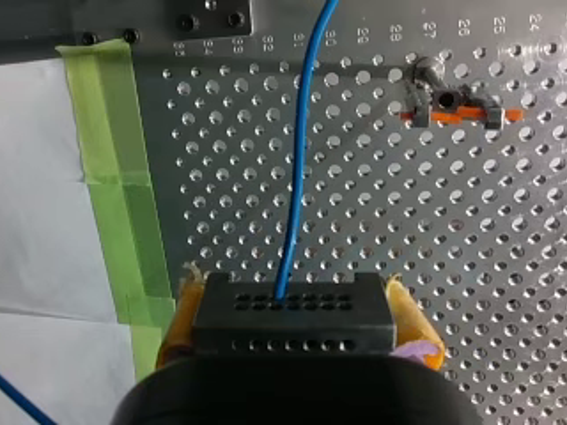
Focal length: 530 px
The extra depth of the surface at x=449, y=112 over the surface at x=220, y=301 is 7.2 cm.
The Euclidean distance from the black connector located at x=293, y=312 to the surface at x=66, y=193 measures 34.0 cm.
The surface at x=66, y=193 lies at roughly 40.6 cm from the camera.
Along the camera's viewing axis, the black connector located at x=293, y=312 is 11.1 cm out.
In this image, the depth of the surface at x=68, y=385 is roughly 47.4 cm.
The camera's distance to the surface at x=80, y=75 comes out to 37.3 cm.
